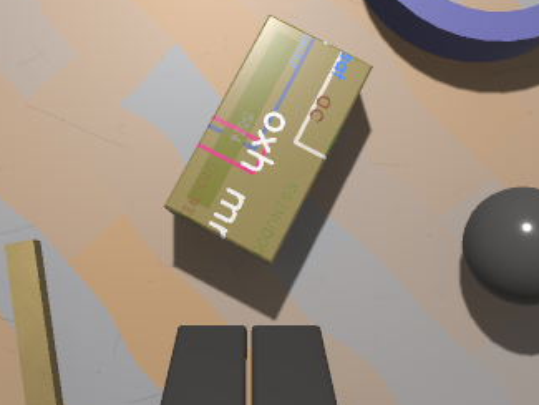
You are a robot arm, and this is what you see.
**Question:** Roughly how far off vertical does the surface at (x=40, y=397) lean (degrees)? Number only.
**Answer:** 90

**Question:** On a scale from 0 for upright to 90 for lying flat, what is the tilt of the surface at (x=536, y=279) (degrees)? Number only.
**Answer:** 53

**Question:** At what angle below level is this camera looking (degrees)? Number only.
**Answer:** 84

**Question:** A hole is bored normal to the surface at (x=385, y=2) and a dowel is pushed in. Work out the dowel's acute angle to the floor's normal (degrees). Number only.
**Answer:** 90

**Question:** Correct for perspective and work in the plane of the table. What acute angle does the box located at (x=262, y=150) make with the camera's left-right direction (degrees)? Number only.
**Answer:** 62

